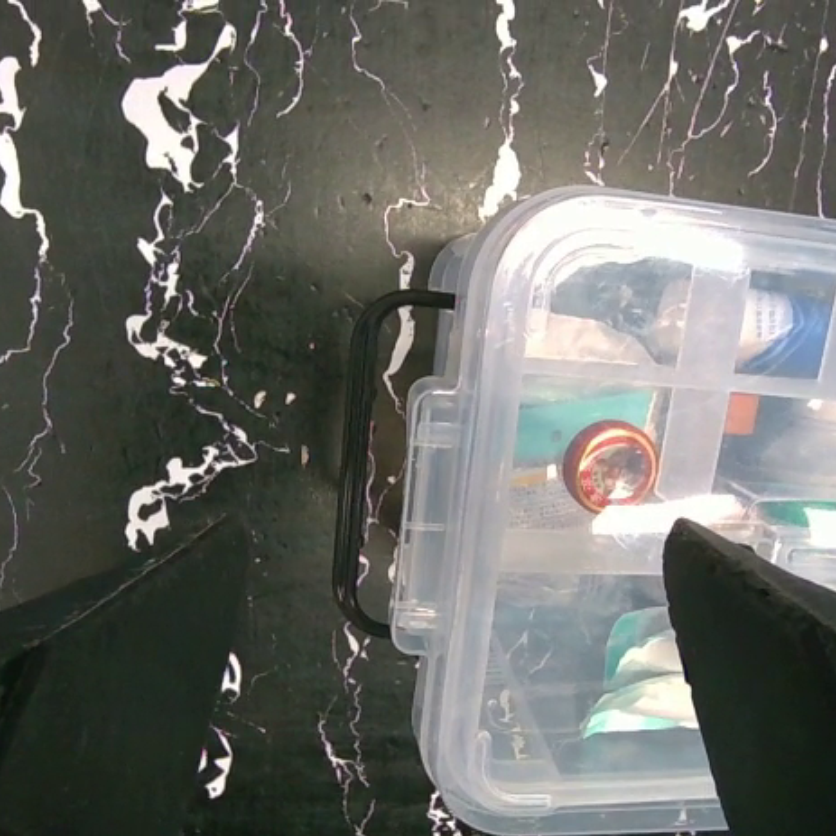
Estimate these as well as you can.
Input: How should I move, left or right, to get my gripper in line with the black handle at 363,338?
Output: My answer: left.
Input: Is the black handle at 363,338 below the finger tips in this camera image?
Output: No.
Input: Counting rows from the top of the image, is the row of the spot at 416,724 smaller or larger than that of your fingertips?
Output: The row number is larger for the spot at 416,724.
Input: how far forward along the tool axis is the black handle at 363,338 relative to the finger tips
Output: Still 129 mm.
